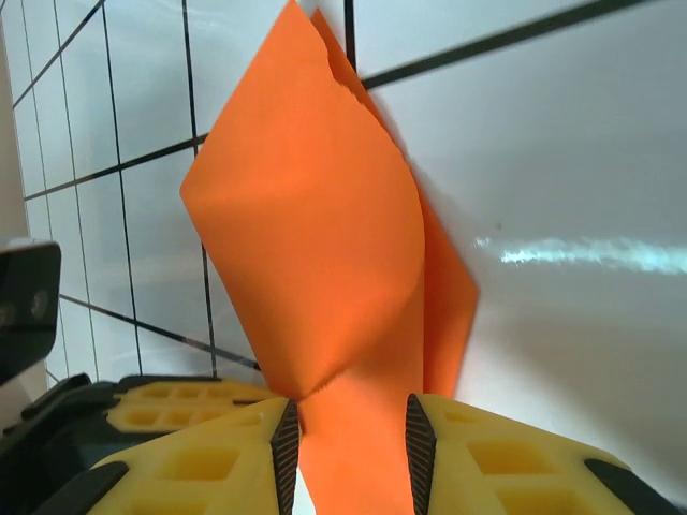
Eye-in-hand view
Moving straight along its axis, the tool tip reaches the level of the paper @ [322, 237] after 0.06 metres.
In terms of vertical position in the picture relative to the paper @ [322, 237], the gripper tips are further down.
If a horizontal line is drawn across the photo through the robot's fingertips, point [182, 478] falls below it.
